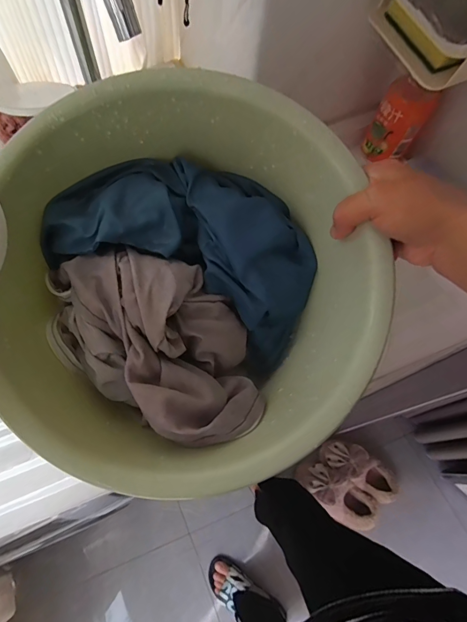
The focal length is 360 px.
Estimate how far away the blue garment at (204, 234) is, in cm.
38.0
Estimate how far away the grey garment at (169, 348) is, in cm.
33.5
